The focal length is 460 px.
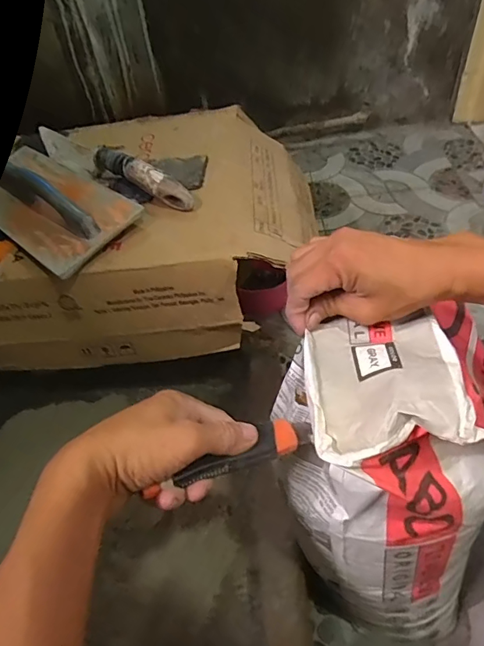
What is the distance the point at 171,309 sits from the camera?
2.057ft

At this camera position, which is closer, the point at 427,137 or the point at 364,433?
the point at 364,433

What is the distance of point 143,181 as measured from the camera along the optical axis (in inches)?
25.76

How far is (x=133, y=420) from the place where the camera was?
12.29 inches

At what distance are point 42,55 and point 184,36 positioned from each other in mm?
394

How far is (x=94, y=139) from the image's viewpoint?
0.789 m

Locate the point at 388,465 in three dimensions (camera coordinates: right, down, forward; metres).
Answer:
(0.107, 0.104, 0.338)

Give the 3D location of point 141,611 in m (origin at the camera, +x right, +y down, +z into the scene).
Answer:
(-0.118, 0.338, 0.544)

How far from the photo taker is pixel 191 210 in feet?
2.159

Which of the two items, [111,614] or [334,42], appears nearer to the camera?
[111,614]

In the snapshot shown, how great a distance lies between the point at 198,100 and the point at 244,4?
0.898ft

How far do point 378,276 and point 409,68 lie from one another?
47.83 inches

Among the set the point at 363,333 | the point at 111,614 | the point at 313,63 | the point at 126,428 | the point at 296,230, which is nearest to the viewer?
the point at 126,428

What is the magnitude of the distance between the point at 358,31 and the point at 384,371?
1219mm

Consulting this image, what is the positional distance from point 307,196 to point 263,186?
0.371 ft

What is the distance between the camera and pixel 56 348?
2.222 ft

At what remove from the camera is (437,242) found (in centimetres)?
36.3

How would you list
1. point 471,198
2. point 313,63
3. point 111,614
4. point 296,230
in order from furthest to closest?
1. point 313,63
2. point 471,198
3. point 296,230
4. point 111,614

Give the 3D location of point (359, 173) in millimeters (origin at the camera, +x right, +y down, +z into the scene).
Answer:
(330, -419, 1299)

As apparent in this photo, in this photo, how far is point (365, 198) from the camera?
1234 millimetres

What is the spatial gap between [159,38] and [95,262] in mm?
970

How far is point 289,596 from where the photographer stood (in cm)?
52.3

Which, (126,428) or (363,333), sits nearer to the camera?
(126,428)
